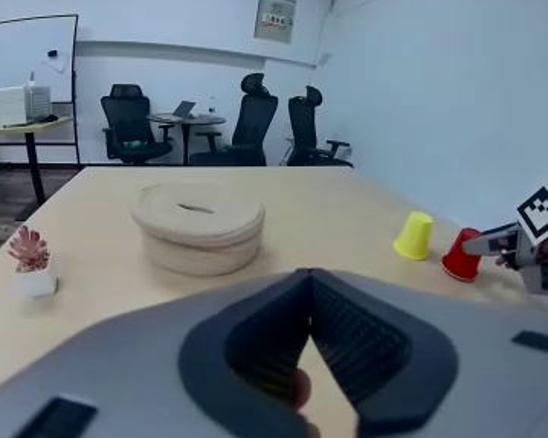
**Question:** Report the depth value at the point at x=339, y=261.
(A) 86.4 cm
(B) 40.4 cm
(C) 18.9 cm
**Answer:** B

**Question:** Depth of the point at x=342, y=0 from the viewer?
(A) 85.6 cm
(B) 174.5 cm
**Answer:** B

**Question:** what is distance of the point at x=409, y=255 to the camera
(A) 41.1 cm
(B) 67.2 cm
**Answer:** A

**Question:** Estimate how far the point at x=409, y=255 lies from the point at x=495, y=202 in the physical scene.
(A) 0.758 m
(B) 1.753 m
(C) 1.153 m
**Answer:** C

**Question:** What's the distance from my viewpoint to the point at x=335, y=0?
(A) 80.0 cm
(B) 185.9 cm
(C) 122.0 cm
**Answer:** B

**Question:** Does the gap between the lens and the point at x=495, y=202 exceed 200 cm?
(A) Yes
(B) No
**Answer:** B

